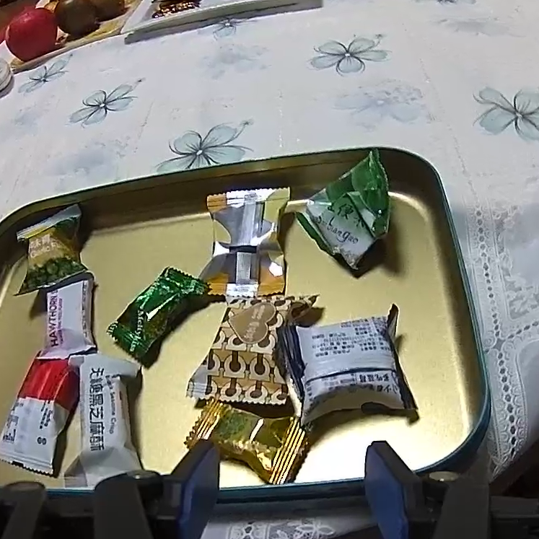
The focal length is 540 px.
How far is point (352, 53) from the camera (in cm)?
46.5
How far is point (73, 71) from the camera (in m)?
0.575
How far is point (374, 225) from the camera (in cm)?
28.5
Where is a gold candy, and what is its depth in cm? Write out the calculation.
Position in the image: (270, 444)
Edge pixels: (201, 414), (301, 460)
Apparent span = sqrt((301 - 201)^2 + (460 - 414)^2) = 110 px
Physical span ≈ 5.1 cm
Distance from the camera = focal length * physical span / apparent span = 540 * 5.1 / 110 = 25.0 cm
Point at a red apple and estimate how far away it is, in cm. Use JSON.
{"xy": [29, 34], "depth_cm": 58.8}
